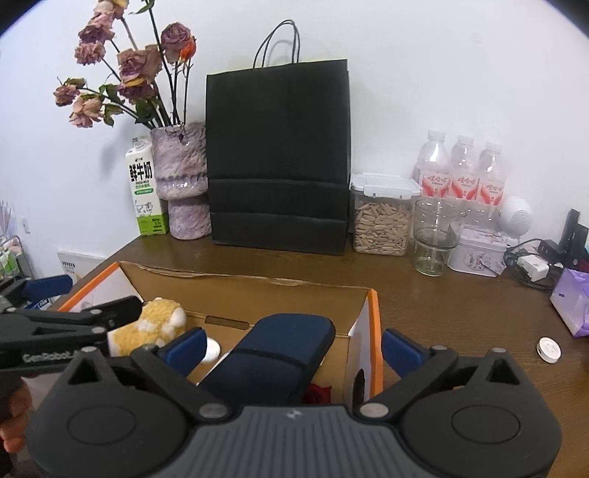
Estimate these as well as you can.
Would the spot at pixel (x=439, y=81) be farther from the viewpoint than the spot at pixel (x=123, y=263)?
yes
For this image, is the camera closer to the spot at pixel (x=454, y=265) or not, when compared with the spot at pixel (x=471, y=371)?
no
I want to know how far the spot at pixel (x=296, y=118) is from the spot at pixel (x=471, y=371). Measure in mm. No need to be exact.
around 412mm
